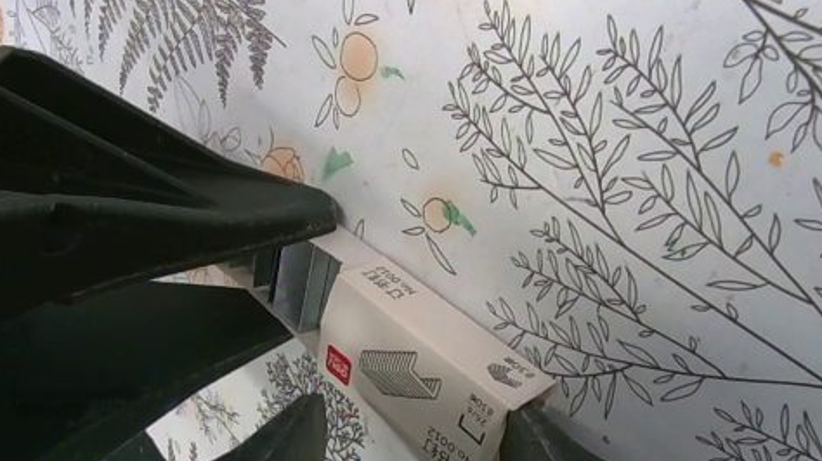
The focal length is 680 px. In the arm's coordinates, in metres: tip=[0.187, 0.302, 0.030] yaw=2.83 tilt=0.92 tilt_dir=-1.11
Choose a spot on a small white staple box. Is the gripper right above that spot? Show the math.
Small white staple box: pixel (439, 378)
Spot straight below the gripper: (416, 407)
Error right in the image ≈ 0.006 m
Error up in the image ≈ 0.007 m
Image right, in the arm's axes = (cos(yaw), sin(yaw)) = (cos(2.83), sin(2.83)) = (-0.952, 0.307)
Image up, in the arm's axes = (-sin(yaw), cos(yaw)) = (-0.307, -0.952)
Move = error right * image right + error up * image up = 0.006 * (-0.952, 0.307) + 0.007 * (-0.307, -0.952) = (-0.008, -0.005) m
Target = tip + move = (0.187, 0.302) + (-0.008, -0.005) = (0.179, 0.297) m
Distance to move = sqrt((-0.008)^2 + (-0.005)^2) = 0.009 m
Lined up (within 0.02 m)? 0.009 < 0.02, so yes
